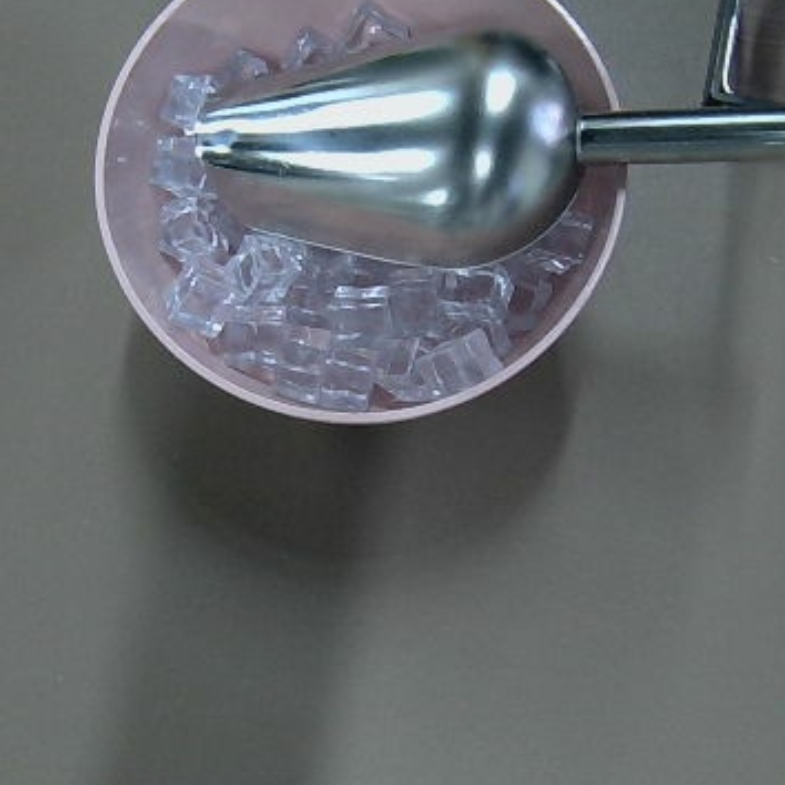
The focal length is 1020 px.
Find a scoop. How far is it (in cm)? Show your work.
Pixel: (440, 151)
Opposite edges: (508, 35), (550, 223)
Apparent span = √((550 - 508)² + (223 - 35)²) = 193 px
Real span ≈ 6.9 cm
Distance = focal length × real span / apparent span = 1020 × 6.9 / 193 = 36.5 cm
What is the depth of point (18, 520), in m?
0.456
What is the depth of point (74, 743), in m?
0.437
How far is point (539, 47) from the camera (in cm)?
37.0
